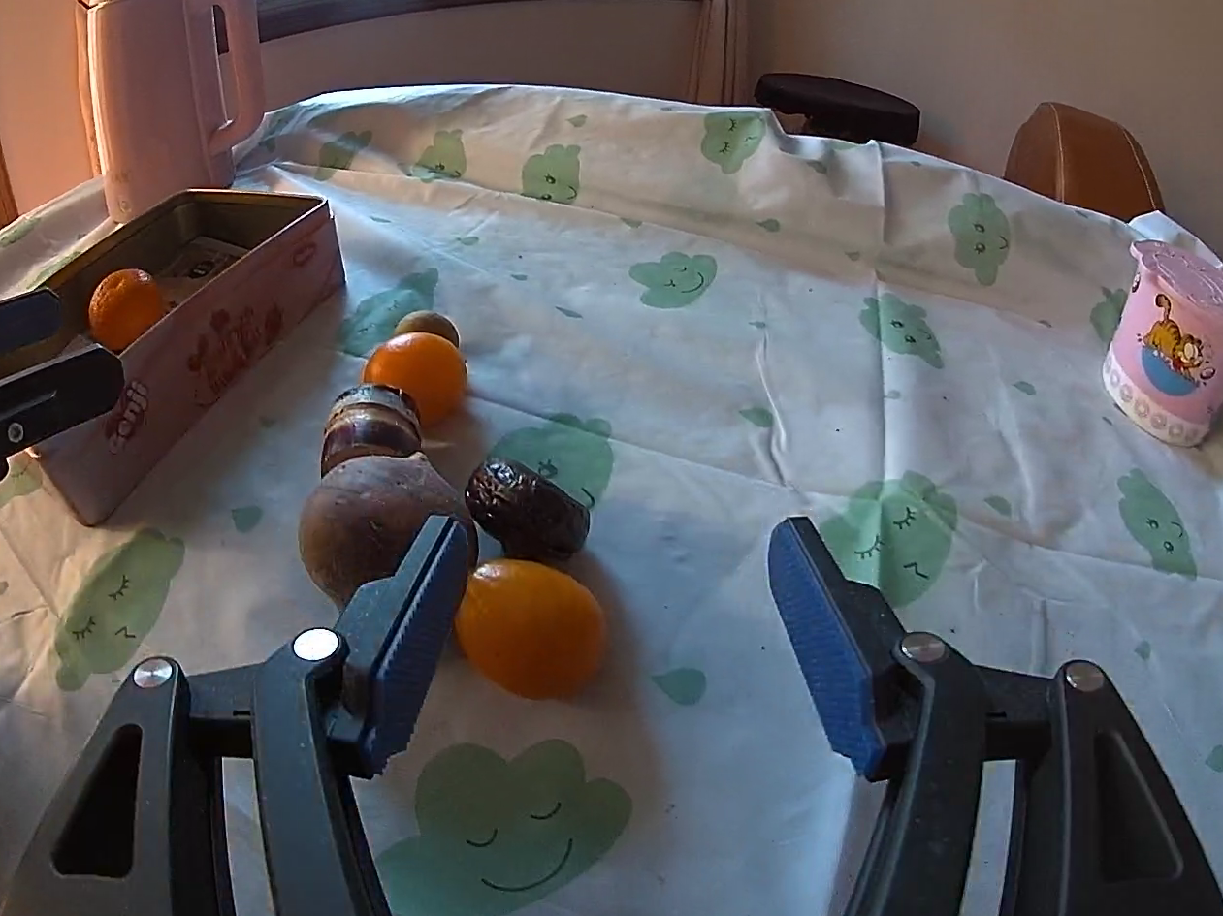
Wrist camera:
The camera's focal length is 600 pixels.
Someone sees this photo directly on a screen. Which half, right or left, should they look at to find the pink kettle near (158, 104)?
Answer:
left
Which way, left or right in the camera view, would the dark wrinkled fruit near (513, 501) need to slide to close the horizontal gap with the bright orange fruit near (125, 304)?
Answer:
left
If every pixel's y is replaced by the image height minus y, which side of the dark wrinkled fruit near (513, 501) does the pink kettle land on, right or left?
Answer:
left
If the image is revealed gradually from the bottom up, which of the bright orange fruit near (125, 304) or the pink kettle appears last?
Answer:
the pink kettle
Would the dark wrinkled fruit near (513, 501) need a longer hook than the bright orange fruit near (125, 304) to pull it in to the camera?
Answer:
no
